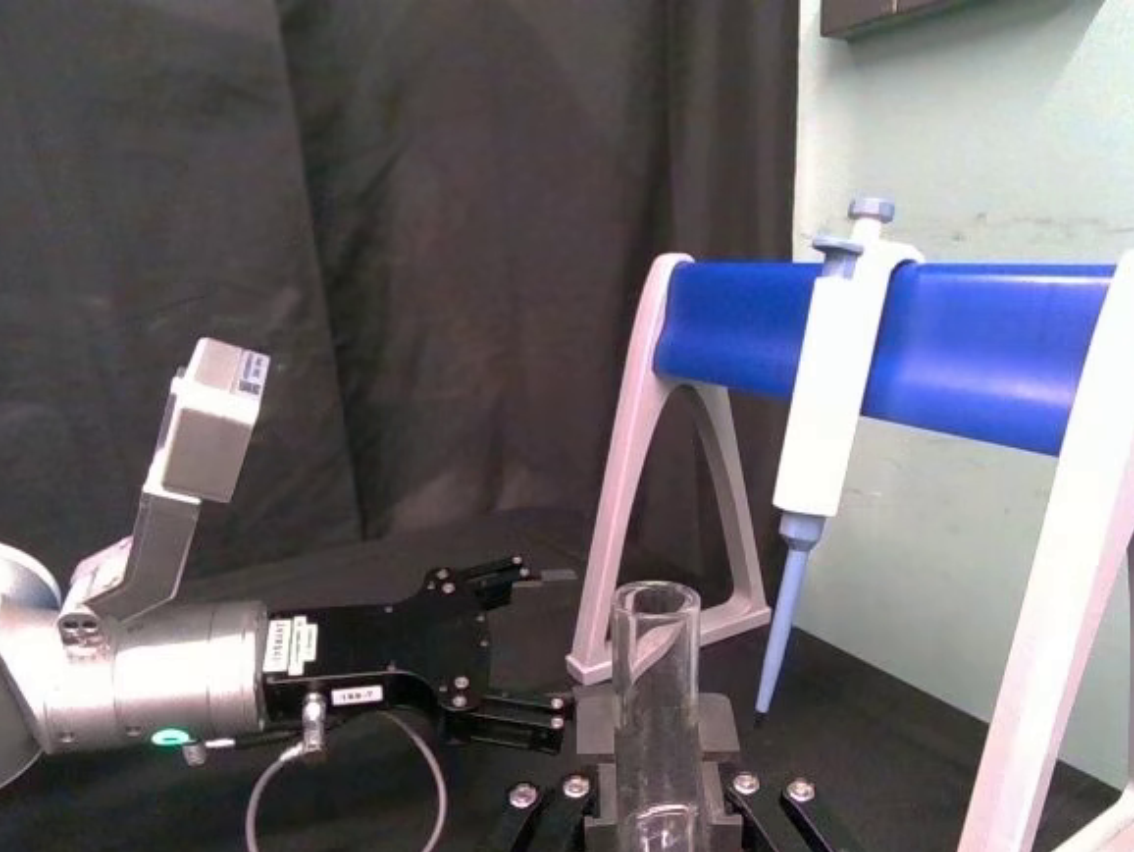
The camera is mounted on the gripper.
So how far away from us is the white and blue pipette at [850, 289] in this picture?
The white and blue pipette at [850, 289] has a depth from the camera of 12.9 inches.
